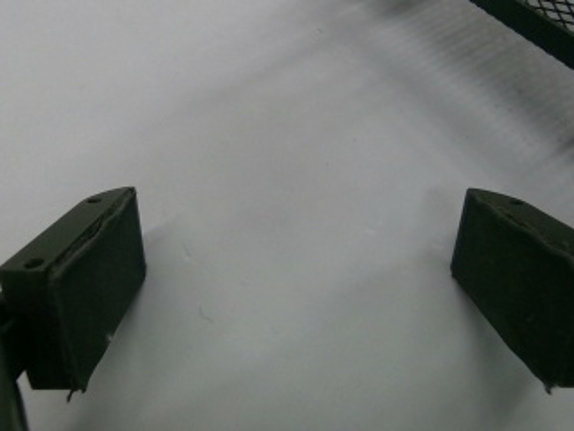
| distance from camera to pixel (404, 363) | 4.5 inches |
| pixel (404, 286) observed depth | 4.9 inches |
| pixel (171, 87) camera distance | 6.1 inches |
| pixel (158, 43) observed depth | 6.4 inches |
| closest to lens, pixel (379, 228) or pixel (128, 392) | Pixel (128, 392) |
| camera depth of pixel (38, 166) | 5.4 inches |
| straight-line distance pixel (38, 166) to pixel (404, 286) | 5.3 inches |
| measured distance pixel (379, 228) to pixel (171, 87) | 3.9 inches |
